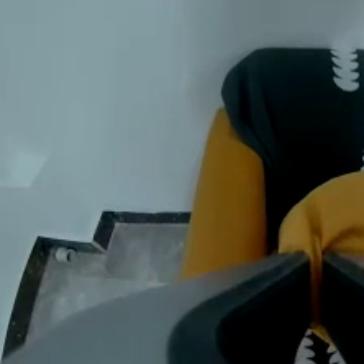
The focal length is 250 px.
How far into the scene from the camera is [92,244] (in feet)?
3.180

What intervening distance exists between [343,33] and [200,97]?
30.4 cm

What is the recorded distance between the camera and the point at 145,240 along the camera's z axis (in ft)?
3.240

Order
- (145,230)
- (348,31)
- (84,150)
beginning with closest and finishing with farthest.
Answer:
(348,31) → (84,150) → (145,230)

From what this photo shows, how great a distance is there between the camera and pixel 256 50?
1.237 ft

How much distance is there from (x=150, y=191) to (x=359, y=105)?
63.4 cm

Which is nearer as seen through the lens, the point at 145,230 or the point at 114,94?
the point at 114,94

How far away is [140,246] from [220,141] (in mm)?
667

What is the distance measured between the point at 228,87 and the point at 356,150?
0.881 feet

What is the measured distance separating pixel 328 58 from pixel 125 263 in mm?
917

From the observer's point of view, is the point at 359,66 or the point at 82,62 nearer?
the point at 359,66

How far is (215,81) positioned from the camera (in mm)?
457

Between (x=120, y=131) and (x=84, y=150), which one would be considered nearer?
(x=120, y=131)

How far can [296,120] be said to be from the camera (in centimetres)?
37.8

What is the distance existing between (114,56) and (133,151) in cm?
25.9

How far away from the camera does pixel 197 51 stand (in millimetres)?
420

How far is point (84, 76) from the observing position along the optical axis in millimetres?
515

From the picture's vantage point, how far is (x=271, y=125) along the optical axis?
394 mm

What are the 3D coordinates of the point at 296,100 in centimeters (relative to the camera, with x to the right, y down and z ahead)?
(17.7, -13.2, 36.0)

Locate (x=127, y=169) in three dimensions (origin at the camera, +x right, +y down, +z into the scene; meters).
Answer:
(-0.150, -0.032, 0.743)

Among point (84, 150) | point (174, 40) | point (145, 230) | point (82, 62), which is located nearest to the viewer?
point (174, 40)

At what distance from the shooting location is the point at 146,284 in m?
0.896

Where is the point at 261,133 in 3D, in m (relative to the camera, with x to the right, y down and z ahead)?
(0.127, -0.079, 0.397)
